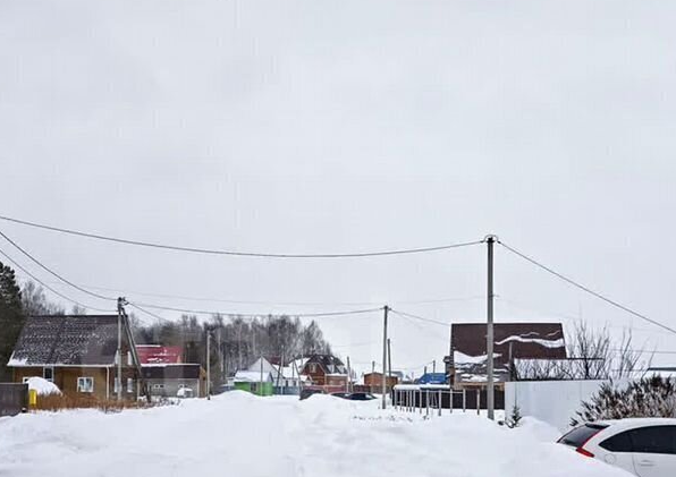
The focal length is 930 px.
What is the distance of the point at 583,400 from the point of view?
2900cm

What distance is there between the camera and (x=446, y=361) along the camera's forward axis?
71192 millimetres

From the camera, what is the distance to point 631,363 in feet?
138

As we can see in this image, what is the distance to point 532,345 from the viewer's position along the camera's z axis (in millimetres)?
75399

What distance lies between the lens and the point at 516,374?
51400 mm

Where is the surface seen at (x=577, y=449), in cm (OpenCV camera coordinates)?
(341, 305, 1356)

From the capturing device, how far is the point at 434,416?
4130cm

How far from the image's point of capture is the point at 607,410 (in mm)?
24571

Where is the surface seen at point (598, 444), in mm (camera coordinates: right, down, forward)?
(3644, 2935, 13384)

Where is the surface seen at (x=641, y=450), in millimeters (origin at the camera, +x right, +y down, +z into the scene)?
(4235, 3009, 13401)

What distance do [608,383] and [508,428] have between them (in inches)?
131

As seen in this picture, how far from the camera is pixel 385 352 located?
236 ft

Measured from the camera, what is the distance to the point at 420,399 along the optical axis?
190ft
